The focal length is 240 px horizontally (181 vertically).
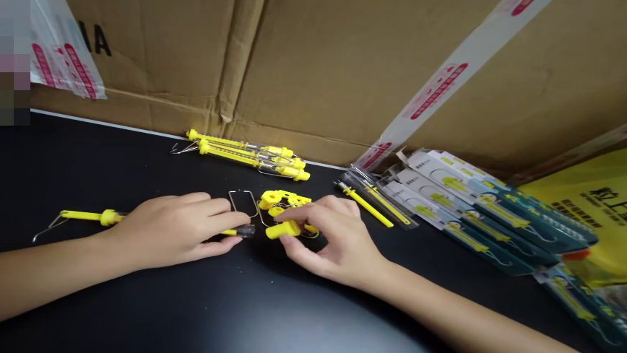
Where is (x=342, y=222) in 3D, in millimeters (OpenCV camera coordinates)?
(24, 53, 214)

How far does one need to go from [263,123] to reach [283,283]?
293mm

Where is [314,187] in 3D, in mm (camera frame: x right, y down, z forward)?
(0, 23, 384)

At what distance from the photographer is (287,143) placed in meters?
0.40

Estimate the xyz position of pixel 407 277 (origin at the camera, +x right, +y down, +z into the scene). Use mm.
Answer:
(88, 130, 244)

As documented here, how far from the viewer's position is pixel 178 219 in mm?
164

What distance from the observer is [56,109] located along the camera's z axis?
0.874ft

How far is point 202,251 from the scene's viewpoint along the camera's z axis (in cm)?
18.9

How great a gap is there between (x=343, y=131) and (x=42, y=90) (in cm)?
42.0

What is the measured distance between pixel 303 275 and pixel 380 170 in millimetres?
316

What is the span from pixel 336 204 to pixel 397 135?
0.794ft

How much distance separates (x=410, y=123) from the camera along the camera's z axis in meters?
0.42

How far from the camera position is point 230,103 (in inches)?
12.97

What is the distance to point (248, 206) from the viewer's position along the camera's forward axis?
0.935 feet

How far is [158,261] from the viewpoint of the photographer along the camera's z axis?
15.7cm

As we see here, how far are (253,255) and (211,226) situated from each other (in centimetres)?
7.6

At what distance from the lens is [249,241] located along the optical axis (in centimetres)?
23.0
